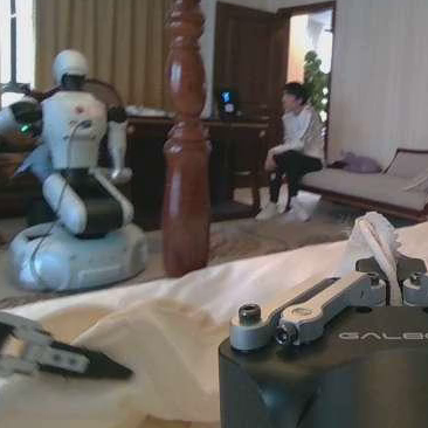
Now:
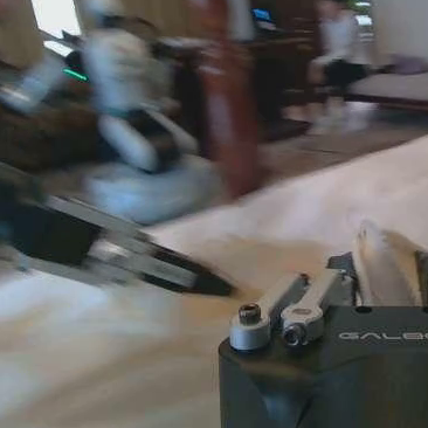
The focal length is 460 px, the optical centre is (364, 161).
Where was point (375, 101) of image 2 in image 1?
[324, 194]
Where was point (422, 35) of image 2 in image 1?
[376, 138]
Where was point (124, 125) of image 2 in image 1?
[64, 186]
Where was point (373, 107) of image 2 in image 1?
[321, 199]
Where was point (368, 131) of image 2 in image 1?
[313, 222]
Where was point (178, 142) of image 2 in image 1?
[122, 210]
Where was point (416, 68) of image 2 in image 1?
[366, 168]
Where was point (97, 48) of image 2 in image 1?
[54, 105]
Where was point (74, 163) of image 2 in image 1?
out of view
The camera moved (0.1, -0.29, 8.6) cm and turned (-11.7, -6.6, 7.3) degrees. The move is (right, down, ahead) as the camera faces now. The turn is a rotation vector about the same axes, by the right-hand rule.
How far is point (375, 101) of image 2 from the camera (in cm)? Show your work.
Same point in image 1: (324, 194)
Lens distortion: small
Without the rotation = (324, 194) rotated by (11.7, 6.6, -7.3) degrees = (376, 101)
Parallax in x = 376 - 375 = 1 px, too small to triangulate
Depth ≈ 384.0 cm
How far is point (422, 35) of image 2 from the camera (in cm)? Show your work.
Same point in image 1: (376, 138)
Lens distortion: small
Without the rotation = (376, 138) rotated by (11.7, 6.6, -7.3) degrees = (421, 36)
Parallax in x = 421 - 422 = -1 px, too small to triangulate
Depth ≈ 423.7 cm
